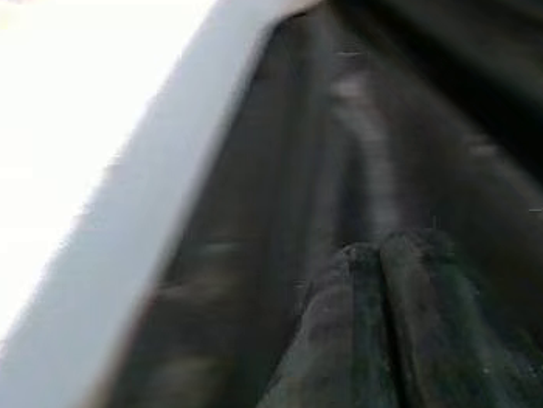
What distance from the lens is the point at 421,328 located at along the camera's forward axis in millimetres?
68

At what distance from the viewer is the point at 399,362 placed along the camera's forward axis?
6.6cm

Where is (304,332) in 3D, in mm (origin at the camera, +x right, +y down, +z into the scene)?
(4, 14, 70)

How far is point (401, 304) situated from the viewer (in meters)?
0.07

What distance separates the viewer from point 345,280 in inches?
3.06

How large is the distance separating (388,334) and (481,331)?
0.034 feet

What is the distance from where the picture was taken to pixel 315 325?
7.0 centimetres

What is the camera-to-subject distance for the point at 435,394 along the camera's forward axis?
0.06 m

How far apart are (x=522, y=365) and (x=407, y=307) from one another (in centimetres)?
1.4

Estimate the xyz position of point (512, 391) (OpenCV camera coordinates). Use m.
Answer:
(0.023, 0.018, 0.060)

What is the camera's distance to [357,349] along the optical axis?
66 millimetres

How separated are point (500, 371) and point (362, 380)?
1.4 cm

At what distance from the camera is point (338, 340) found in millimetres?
67

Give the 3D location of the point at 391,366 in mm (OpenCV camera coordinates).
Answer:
(13, 17, 66)

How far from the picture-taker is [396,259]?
8.2cm
